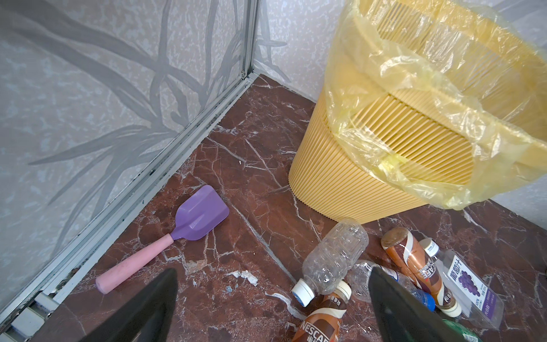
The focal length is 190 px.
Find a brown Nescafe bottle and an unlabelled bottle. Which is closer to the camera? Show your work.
Brown Nescafe bottle: at (401, 246), depth ~ 35.5 cm
Unlabelled bottle: at (333, 257), depth ~ 31.9 cm
Compare the depths: 31.9 < 35.5
Closer to the camera: unlabelled bottle
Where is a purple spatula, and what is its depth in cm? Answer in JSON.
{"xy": [204, 210], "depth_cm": 34.4}
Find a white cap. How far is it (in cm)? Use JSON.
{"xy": [302, 292], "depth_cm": 29.9}
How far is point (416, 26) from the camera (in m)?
0.297
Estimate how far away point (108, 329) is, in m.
0.061
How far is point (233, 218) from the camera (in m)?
0.370
